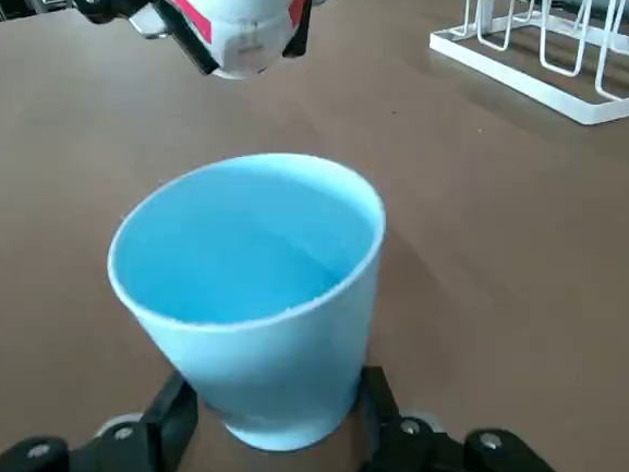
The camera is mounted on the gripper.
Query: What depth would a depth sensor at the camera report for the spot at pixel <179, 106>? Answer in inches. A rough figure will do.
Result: 17 inches
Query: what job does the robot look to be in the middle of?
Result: picking up or placing a cup
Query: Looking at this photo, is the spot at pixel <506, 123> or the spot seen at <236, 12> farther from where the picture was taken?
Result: the spot at pixel <506, 123>
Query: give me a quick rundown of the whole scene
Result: A light blue cup sits between two black gripper fingers over a plain brown surface. A white wire rack is at the top right, and part of a white, black and red device shows at the top.
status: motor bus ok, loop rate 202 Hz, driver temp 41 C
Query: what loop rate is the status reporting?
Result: The loop rate is 202 Hz.
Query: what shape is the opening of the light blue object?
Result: round, seen as an oval
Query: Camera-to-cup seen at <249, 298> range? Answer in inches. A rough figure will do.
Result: 7 inches
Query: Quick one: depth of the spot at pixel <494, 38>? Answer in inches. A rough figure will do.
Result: 17 inches
